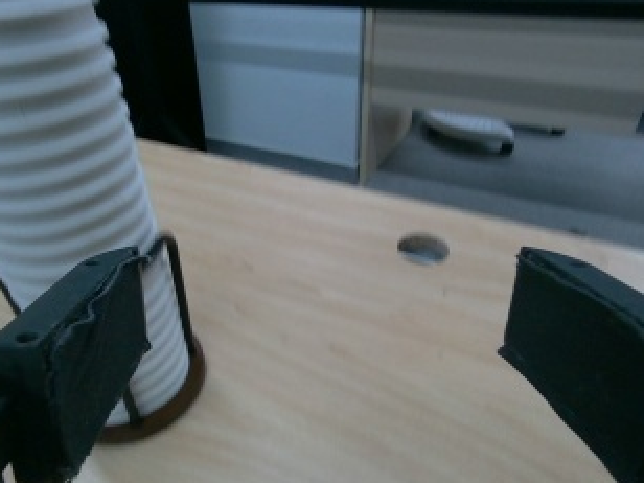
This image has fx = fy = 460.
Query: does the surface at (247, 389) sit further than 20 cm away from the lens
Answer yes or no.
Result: Yes
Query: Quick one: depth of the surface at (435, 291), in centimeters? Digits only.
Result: 41.0
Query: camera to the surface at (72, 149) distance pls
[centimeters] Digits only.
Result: 18.9
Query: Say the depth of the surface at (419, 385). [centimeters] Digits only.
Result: 32.9
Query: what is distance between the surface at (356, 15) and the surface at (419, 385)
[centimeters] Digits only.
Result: 140.5
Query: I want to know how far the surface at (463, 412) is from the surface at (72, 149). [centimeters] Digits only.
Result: 28.2
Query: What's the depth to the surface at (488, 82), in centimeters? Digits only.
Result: 145.2
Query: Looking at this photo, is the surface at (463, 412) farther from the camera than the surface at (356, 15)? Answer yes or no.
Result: No
